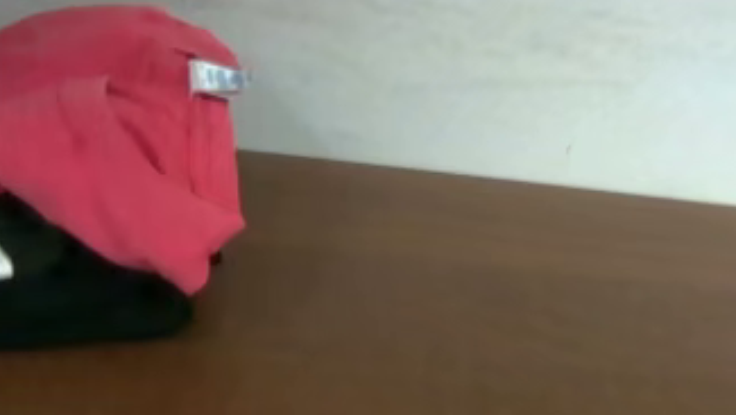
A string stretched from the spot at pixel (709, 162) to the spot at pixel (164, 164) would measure 45.3 cm.
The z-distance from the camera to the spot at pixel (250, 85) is 61.2 cm.
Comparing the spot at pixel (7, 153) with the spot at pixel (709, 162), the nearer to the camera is the spot at pixel (7, 153).
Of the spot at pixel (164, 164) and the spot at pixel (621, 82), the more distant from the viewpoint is the spot at pixel (621, 82).
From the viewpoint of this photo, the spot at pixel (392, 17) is 57.7 cm away.
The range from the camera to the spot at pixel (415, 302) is 44.5 cm.
